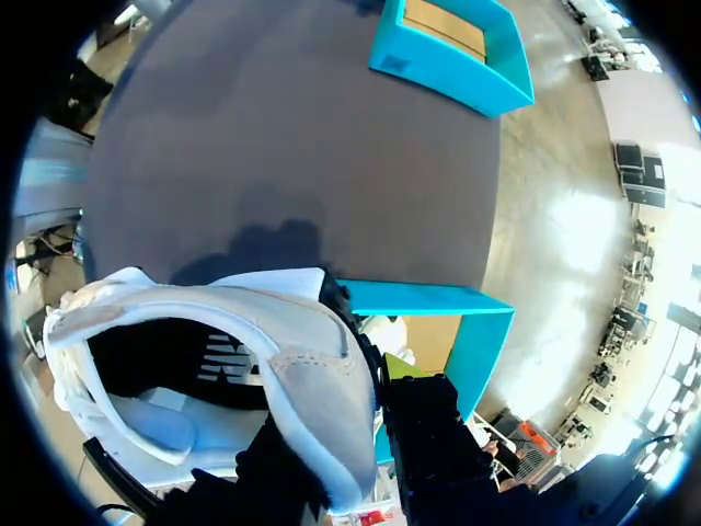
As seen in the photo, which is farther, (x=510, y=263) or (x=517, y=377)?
(x=517, y=377)

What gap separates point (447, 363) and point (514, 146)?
67.16 inches

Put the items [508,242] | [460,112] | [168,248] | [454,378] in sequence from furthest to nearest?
[508,242]
[454,378]
[460,112]
[168,248]

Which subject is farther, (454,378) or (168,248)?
(454,378)

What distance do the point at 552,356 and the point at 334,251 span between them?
358.1cm

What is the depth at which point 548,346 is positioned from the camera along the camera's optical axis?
217.3 centimetres

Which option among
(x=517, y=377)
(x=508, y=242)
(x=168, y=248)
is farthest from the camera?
(x=517, y=377)

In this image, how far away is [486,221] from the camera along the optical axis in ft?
1.488

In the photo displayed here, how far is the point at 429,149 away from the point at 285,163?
0.860ft

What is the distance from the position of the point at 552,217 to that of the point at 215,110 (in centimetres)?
245.3

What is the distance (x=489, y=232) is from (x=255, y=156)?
1.606 feet

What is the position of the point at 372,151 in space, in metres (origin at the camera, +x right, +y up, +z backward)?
(0.012, 0.201, -0.358)

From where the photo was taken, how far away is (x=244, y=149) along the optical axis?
30.1 cm

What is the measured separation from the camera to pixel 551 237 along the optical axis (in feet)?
5.475

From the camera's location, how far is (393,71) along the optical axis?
1.024ft

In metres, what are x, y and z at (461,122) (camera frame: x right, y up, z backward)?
(0.202, 0.310, -0.383)

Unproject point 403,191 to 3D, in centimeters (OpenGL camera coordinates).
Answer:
(6.7, 13.9, -38.9)

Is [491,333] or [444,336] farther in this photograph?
[444,336]

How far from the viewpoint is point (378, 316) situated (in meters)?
0.373

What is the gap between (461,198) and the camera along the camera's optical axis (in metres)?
0.423

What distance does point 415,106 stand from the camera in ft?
1.160

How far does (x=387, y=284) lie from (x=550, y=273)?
229.8 centimetres

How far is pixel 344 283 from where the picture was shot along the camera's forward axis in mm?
376
